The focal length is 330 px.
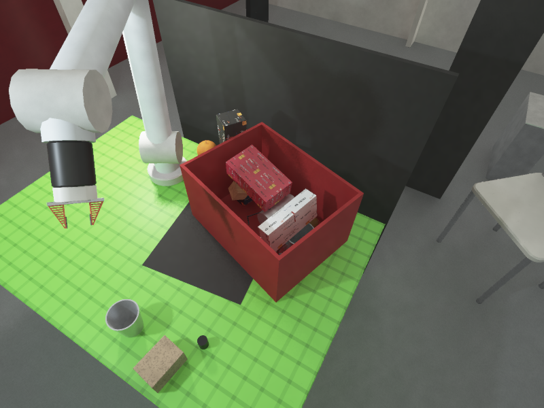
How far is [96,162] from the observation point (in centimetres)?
122.8

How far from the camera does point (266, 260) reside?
784 millimetres

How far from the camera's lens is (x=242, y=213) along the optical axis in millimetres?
1085

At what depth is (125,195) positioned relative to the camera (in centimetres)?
112.9

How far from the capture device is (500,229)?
200.6 centimetres

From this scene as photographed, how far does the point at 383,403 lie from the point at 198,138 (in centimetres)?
149.7

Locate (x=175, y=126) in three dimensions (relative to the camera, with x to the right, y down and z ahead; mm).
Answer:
(-744, -597, 2577)

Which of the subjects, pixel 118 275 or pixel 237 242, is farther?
pixel 118 275

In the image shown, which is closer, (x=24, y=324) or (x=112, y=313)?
(x=112, y=313)

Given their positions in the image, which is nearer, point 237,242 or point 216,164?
point 237,242

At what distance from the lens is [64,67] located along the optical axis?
0.568 m

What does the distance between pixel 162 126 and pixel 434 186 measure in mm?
1742

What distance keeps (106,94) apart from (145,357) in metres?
0.563

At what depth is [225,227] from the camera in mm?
891

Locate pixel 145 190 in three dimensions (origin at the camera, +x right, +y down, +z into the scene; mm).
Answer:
(-434, -48, 1147)

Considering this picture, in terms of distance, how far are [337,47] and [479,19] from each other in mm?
845

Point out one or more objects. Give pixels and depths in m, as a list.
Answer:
- box (160,364): 0.741 m
- cylinder (202,342): 0.797 m
- cup (124,318): 0.844 m

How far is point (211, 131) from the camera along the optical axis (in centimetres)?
165.0
